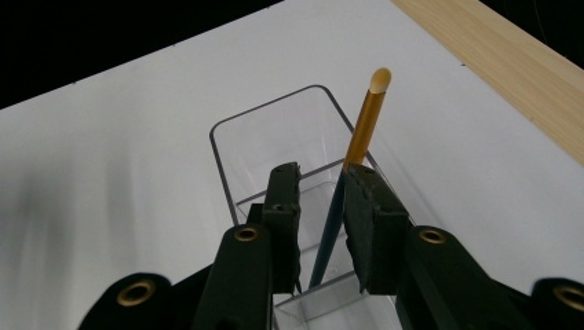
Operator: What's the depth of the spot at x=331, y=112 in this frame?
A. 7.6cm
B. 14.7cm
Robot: B
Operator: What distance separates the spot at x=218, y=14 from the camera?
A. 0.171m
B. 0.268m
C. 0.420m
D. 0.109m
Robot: C
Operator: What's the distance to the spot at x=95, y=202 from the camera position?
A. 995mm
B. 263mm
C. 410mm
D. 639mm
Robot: B
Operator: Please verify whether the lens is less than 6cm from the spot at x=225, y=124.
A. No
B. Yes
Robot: A
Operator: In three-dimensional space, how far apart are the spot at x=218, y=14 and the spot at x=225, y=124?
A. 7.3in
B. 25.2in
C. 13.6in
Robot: C
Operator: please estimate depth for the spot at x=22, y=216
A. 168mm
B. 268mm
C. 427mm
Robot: B
